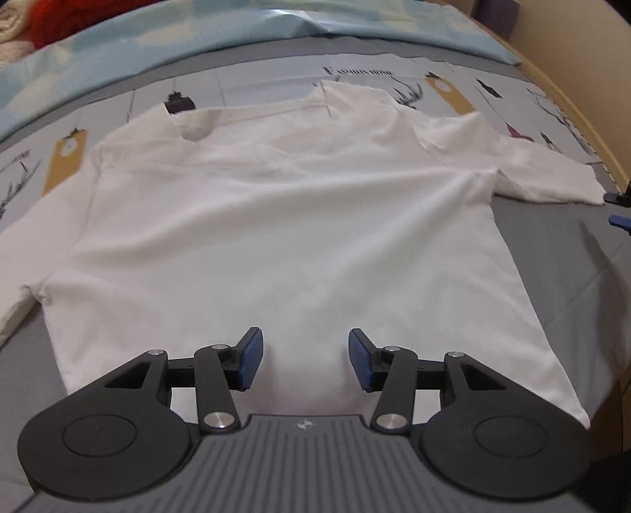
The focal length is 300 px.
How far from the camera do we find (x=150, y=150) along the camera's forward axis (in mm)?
259

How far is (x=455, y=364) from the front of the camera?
8.5 centimetres

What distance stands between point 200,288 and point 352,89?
1.067 feet

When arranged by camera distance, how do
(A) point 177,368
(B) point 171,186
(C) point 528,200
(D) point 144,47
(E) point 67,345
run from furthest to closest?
(D) point 144,47 → (C) point 528,200 → (B) point 171,186 → (E) point 67,345 → (A) point 177,368

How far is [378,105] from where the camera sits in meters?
0.332

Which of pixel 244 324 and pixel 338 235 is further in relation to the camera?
pixel 338 235

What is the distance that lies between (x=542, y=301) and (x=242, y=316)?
1.023ft

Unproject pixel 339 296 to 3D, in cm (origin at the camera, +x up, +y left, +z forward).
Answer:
(-2.4, -2.5, 22.6)

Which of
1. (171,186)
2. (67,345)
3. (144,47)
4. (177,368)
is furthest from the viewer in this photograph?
(144,47)

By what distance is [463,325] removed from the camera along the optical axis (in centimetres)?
22.8

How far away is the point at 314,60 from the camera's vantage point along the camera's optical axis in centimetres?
39.7

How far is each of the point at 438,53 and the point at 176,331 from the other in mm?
729

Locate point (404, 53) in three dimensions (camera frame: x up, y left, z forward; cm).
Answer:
(42.4, -19.5, 45.3)

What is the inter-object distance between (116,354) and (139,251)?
9.1cm

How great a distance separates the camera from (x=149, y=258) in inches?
8.84

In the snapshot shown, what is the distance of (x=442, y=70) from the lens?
44.6 centimetres

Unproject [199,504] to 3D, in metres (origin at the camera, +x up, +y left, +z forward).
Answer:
(-0.041, 0.019, 0.035)

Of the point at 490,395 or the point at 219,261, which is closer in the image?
the point at 490,395

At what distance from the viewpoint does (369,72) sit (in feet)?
1.297

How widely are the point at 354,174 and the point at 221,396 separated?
26.1cm

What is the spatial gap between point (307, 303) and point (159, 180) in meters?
0.192

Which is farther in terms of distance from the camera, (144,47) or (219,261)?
(144,47)

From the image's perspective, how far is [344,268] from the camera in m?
0.236
